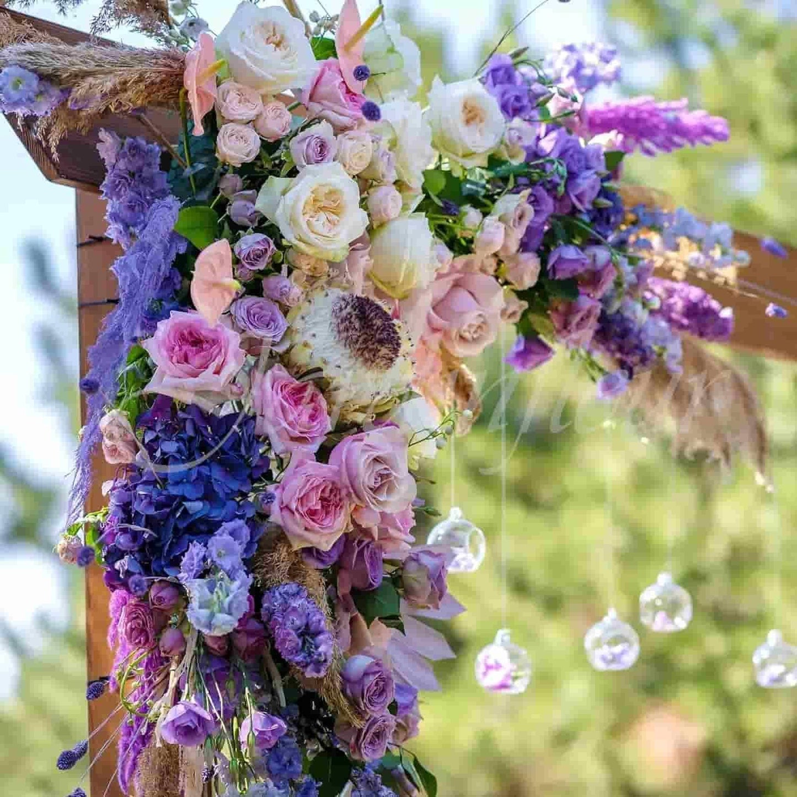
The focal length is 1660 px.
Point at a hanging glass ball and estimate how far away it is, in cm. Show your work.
Location: (503, 666)
Edges: (496, 634), (512, 694)
Apparent size = √((512 − 496)² + (694 − 634)²) = 62 px
Real size ≈ 6.3 cm
Distance = focal length × real size ÷ apparent size = 1660 × 6.3 ÷ 62 = 168.7 cm
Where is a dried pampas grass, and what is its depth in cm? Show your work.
Location: (705, 406)
Edges: (639, 374), (766, 445)
Apparent size = √((766 − 639)² + (445 − 374)²) = 145 px
Real size ≈ 16.1 cm
Distance = focal length × real size ÷ apparent size = 1660 × 16.1 ÷ 145 = 184.3 cm
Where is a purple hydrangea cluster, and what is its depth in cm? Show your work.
Location: (182, 492)
Edges: (112, 586), (247, 415)
Apparent size = √((247 − 112)² + (586 − 415)²) = 218 px
Real size ≈ 16.8 cm
Distance = focal length × real size ÷ apparent size = 1660 × 16.8 ÷ 218 = 127.9 cm
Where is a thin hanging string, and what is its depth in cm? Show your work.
Location: (503, 474)
Edges: (503, 324), (505, 627)
Apparent size = √((505 − 503)² + (627 − 324)²) = 303 px
Real size ≈ 33.3 cm
Distance = focal length × real size ÷ apparent size = 1660 × 33.3 ÷ 303 = 182.4 cm
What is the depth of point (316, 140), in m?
1.349
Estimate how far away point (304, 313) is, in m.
1.341
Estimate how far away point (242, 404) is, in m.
1.314
